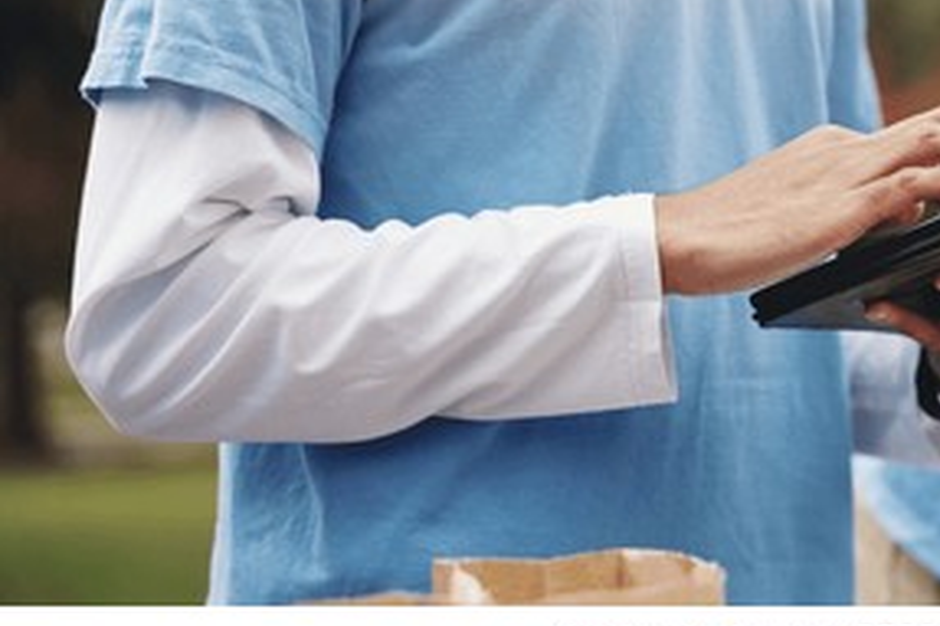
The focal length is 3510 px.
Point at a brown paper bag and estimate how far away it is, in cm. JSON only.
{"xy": [581, 581], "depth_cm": 133.1}
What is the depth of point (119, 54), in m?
1.492
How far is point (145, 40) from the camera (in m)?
1.487
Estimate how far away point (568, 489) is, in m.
1.587
